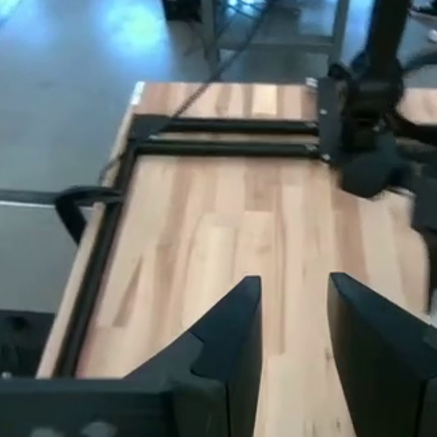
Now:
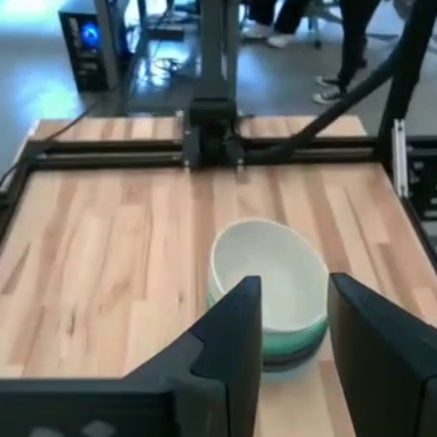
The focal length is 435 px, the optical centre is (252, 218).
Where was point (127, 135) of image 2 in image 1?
[247, 109]
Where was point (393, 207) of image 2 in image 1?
out of view
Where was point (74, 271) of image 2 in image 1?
[195, 302]
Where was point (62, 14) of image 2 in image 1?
out of view
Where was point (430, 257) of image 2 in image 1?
out of view
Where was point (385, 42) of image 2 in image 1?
out of view
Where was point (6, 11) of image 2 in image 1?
out of view
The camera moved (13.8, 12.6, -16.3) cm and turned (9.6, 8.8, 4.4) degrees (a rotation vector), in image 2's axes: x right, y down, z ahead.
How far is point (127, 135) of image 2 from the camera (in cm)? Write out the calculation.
Match in image 1: (247, 109)
Lens distortion: small
With the camera's turn undone = (247, 109) rotated by (-9.6, -8.8, -4.4) degrees = (175, 186)
Disparity in y = 186 - 135 = 51 px
Pixels from centre = 186 - 218 = -32 px
Depth = (focal length * move down - pixels from centre * move ahead) / disparity = (435 * 12.6 - (-32) * (-16.3)) / 51 = (5481 - 521.6) / 51 = 4959.4 / 51 = 97.2 cm
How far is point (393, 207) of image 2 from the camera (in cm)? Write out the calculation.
Match in image 1: out of view, so can't triangulate
Estimated depth ≈ 83.8 cm
